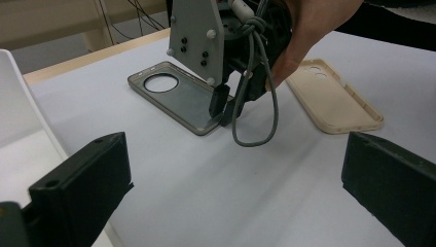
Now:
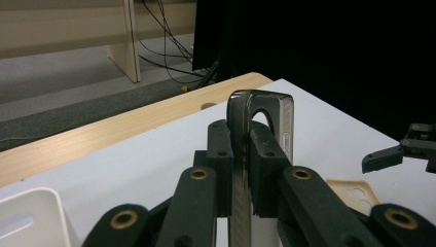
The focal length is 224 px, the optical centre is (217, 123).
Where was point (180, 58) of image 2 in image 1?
hidden
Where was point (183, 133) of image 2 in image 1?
[148, 53]
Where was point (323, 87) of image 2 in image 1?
hidden
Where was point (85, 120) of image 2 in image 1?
hidden
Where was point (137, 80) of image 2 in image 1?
hidden
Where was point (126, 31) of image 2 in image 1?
[99, 15]
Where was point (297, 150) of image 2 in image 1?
hidden
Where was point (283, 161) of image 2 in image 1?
on the gripper
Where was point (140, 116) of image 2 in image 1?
[108, 52]
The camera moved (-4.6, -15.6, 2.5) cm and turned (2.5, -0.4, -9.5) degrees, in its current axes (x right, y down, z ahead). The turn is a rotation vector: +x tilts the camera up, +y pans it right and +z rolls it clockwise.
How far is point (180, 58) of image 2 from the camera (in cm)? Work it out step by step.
In image 1: hidden, so can't triangulate
Estimated depth ≈ 214.1 cm
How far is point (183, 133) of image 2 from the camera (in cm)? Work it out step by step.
In image 1: (148, 53)
Lens distortion: small
Corrected for the turn = (148, 53) rotated by (-2.5, 0.4, 9.5) degrees = (162, 54)
Disparity in y = 54 − 133 = -79 px
Pixels from centre = 54 − 123 = -69 px
Depth = (focal length × move down − pixels from centre × move ahead) ÷ disparity = (224 × (-15.6) − (-69) × 2.5) ÷ (-79) = (-3494.4 − (-172.5)) ÷ (-79) = -3321.9 ÷ (-79) = 42.0 cm
